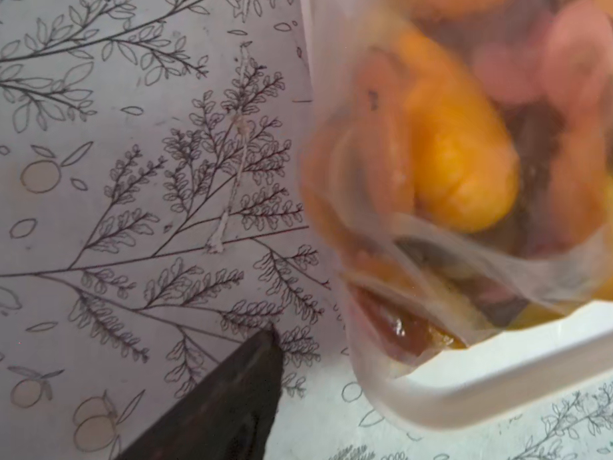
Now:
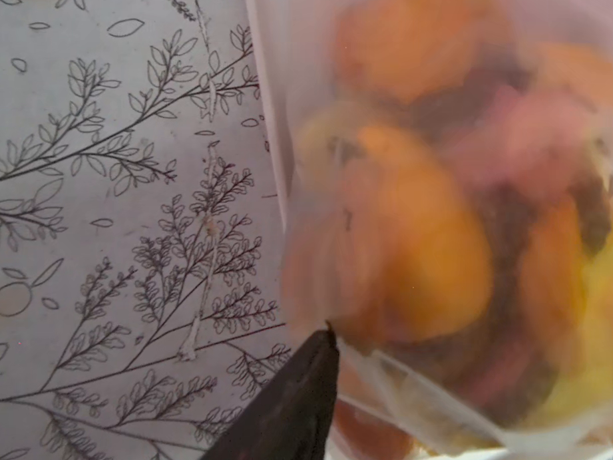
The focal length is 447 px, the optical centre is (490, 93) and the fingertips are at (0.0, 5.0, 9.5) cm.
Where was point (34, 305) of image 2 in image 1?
[63, 184]
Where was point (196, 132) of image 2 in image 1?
[228, 31]
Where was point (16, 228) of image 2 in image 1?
[46, 106]
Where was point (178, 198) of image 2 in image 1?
[209, 94]
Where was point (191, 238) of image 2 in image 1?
[221, 135]
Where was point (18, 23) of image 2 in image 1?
out of view
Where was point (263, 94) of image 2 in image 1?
out of view
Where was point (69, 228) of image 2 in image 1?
[99, 112]
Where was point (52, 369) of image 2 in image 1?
[80, 248]
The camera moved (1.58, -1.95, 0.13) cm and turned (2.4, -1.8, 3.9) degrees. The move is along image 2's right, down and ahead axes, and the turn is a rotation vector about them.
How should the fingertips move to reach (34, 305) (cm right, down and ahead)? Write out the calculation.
Same point in image 1: (63, 184)
Lens distortion: small, but non-square pixels can throw off triangulation
Depth by eye ~ 13.0 cm
Right of the camera ~ -13.3 cm
Down from the camera ~ 5.7 cm
Offset = (right, down, depth) - fingertips = (-13.3, 5.7, 13.0) - (0.0, 5.0, 9.5) = (-13.3, 0.7, 3.5) cm
Would closing now pinch that exact spot? no
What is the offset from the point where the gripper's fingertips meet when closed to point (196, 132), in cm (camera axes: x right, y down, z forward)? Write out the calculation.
Same point in image 1: (228, 31)
Lens distortion: small, but non-square pixels can throw off triangulation
Depth by eye ~ 14.9 cm
Right of the camera = (x - centre x) * depth / focal length = (196 - 490) * 14.9 / 447 = -9.8 cm
Down from the camera = (y - centre y) * depth / focal length = (132 - 93) * 14.9 / 447 = 1.3 cm
Offset = (right, down, depth) - fingertips = (-9.8, 1.3, 14.9) - (0.0, 5.0, 9.5) = (-9.8, -3.7, 5.4) cm
Would closing now pinch that exact spot? no
